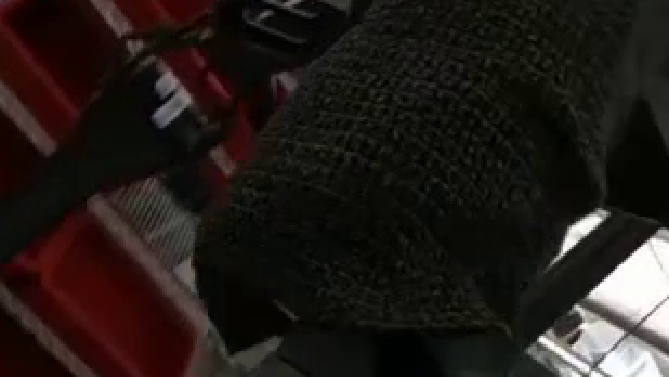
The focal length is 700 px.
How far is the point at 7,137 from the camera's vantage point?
1818 mm

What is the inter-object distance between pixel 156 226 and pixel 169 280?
29.6cm

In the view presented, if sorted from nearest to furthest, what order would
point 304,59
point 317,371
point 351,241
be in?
point 317,371 < point 351,241 < point 304,59

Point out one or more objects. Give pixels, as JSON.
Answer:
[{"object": "rolled bandage", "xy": [464, 128]}]

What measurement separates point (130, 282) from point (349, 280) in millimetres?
2171

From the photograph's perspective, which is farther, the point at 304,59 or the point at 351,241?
the point at 304,59

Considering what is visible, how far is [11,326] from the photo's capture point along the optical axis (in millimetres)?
1974

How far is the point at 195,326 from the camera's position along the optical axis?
2.222m

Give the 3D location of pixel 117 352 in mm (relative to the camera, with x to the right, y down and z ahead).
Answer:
(-616, 463, 1979)

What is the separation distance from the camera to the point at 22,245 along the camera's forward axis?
498 mm

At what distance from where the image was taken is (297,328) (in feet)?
0.265

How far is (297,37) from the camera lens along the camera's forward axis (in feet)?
0.748

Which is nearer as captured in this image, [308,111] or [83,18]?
[308,111]

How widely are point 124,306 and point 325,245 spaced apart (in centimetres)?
214.8

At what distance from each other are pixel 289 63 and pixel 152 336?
207.3cm

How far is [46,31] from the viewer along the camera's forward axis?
1826mm

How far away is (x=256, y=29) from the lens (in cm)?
22.5

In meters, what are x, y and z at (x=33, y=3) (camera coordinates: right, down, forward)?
(-0.787, -0.484, 1.794)
